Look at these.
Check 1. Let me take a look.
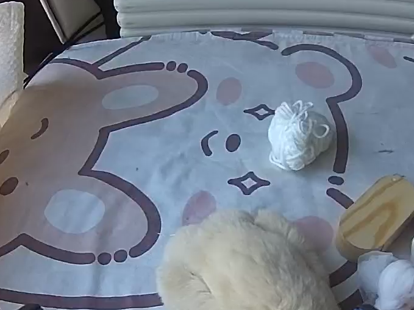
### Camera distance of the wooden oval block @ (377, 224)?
35.2 centimetres

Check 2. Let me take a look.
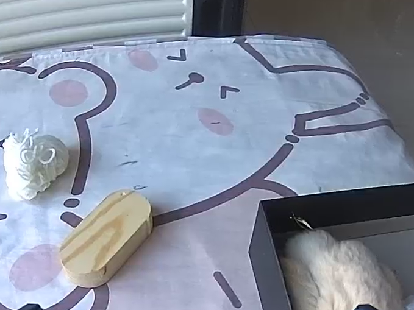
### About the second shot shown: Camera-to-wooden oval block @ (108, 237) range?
35.8 centimetres

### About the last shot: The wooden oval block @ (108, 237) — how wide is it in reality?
5.0 centimetres

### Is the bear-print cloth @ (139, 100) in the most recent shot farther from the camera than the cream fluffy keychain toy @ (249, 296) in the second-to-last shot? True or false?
True

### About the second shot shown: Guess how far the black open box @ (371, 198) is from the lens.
34.7 centimetres

